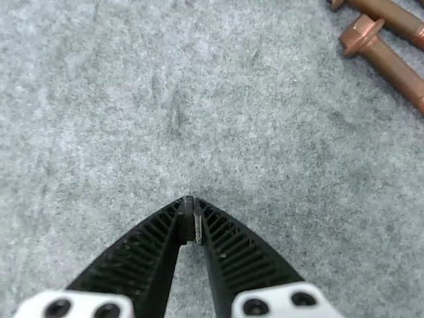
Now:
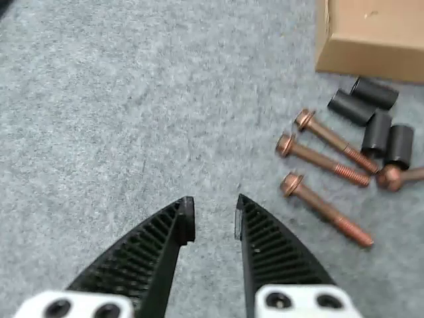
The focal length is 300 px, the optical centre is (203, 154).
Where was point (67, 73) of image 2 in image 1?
out of view
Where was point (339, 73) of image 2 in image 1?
out of view
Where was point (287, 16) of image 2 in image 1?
out of view
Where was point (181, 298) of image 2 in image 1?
[131, 216]
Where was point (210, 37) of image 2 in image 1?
out of view
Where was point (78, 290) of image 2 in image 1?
on the gripper
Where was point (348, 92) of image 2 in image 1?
out of view
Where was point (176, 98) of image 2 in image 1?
out of view
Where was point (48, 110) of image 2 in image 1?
out of view
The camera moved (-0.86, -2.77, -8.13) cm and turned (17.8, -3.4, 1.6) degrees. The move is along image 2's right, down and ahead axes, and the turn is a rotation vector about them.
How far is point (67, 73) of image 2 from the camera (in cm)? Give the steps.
In image 1: out of view, so can't triangulate
Depth by eye ~ 28.9 cm
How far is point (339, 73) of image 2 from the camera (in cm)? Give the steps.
In image 1: out of view, so can't triangulate
Depth by eye ~ 26.8 cm
